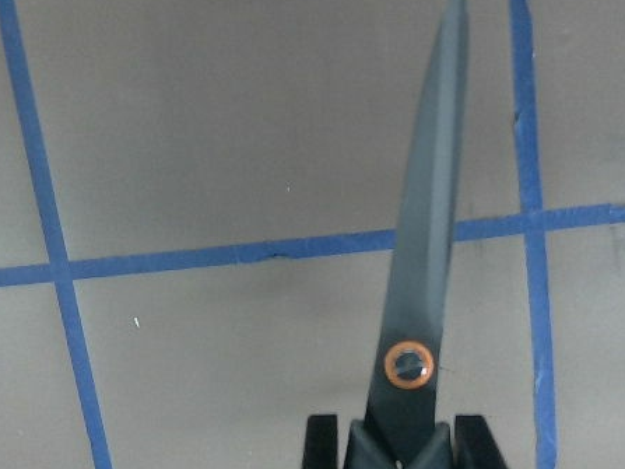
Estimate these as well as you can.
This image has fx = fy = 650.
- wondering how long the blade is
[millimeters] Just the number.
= 97
